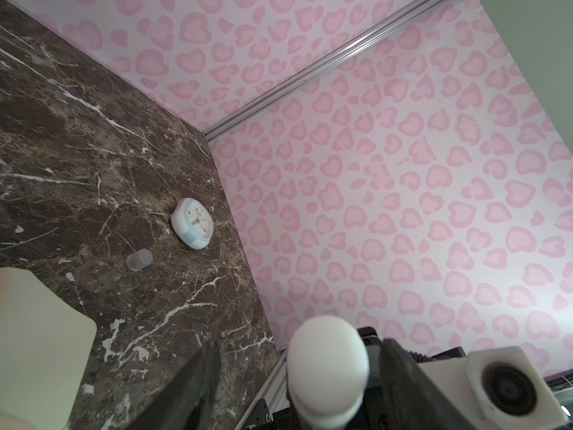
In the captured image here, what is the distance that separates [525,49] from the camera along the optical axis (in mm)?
620

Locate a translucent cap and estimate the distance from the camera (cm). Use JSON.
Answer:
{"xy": [139, 259], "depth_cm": 37.7}

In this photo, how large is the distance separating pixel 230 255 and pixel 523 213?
0.802 m

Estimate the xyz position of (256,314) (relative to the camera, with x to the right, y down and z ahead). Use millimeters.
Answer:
(-81, 256, 667)

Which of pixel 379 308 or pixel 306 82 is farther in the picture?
pixel 306 82

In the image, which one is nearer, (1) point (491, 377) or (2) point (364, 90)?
(1) point (491, 377)

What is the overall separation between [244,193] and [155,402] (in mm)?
794

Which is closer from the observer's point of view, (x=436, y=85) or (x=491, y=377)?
(x=491, y=377)

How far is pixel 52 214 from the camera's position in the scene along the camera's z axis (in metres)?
0.316

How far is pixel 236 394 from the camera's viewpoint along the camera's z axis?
0.477 metres

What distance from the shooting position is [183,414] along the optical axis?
6.7 cm

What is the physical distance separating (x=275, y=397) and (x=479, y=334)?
557mm

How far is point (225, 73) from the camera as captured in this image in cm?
68.7

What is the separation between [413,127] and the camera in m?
0.710

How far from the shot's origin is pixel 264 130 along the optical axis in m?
0.841

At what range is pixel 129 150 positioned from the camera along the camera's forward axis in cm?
48.3

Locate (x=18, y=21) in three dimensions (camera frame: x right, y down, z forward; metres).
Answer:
(-0.399, -0.271, 0.380)

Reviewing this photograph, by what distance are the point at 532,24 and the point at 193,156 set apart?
37.52 inches
